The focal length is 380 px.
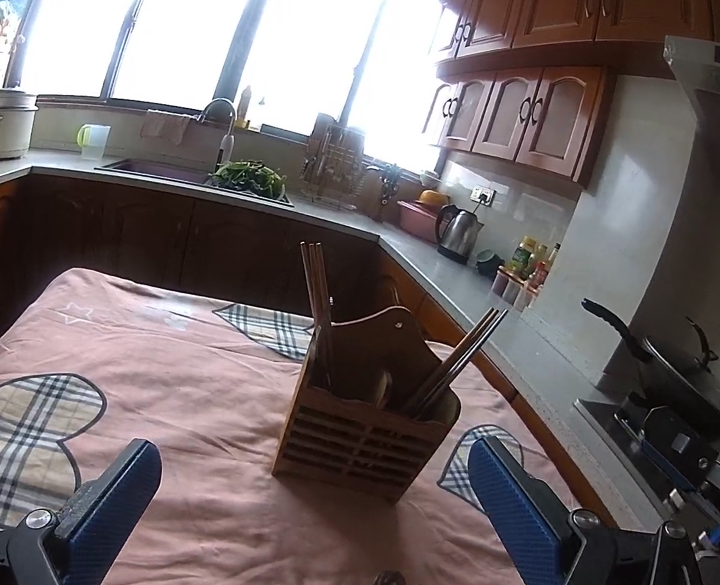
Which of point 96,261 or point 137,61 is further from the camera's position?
point 137,61

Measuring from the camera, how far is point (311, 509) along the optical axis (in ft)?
1.022

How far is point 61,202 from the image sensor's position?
1.054 metres

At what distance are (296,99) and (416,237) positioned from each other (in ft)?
3.287

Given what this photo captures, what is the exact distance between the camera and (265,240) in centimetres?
137.0

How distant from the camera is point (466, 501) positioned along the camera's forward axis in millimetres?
392

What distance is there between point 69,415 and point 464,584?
43.3 centimetres

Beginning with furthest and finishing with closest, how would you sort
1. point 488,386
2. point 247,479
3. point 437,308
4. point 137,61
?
1. point 137,61
2. point 437,308
3. point 488,386
4. point 247,479

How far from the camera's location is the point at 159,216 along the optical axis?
3.970ft

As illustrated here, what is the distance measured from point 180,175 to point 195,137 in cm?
27.6

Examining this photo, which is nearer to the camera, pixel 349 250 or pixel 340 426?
pixel 340 426

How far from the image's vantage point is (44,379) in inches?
11.62

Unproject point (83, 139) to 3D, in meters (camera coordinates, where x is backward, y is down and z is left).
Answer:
(-1.218, -0.718, 1.162)

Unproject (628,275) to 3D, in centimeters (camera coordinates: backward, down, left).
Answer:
(-79.0, -6.4, -69.9)

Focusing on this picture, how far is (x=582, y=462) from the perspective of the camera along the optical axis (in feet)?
1.618

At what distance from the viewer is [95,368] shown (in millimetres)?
354

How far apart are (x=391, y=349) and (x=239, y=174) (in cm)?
135.5

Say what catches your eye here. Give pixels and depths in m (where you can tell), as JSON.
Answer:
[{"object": "pink tablecloth", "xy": [183, 396], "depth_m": 0.383}, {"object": "sink", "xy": [171, 167]}, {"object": "stove", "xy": [621, 434], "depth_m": 0.579}, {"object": "wooden slatted utensil holder", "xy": [366, 414], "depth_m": 0.314}]
